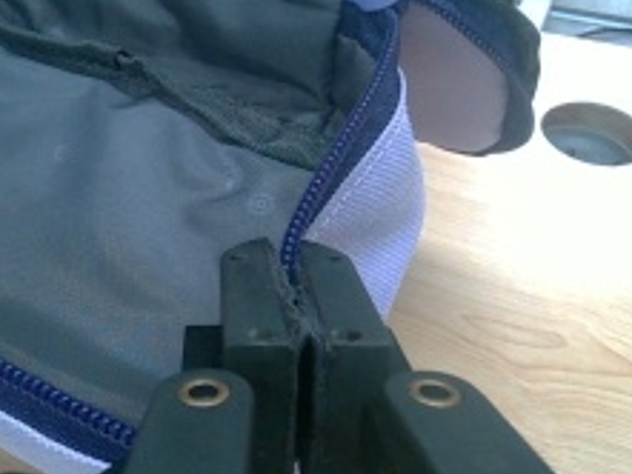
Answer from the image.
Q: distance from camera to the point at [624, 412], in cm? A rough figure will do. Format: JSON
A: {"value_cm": 22}
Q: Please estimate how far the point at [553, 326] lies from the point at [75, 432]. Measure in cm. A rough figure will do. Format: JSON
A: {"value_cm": 20}
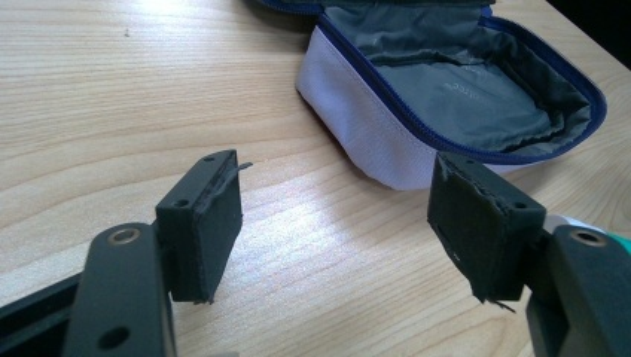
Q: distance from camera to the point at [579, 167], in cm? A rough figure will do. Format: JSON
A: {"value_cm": 26}
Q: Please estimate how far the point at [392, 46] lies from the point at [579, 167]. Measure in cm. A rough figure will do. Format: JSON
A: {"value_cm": 18}
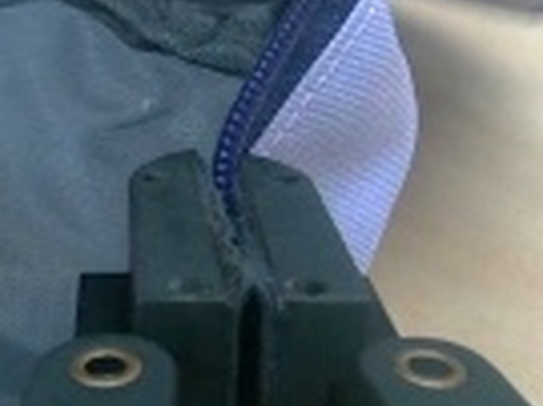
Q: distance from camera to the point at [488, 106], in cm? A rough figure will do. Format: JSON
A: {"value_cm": 23}
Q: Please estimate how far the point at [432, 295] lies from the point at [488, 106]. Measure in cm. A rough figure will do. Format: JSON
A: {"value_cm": 6}
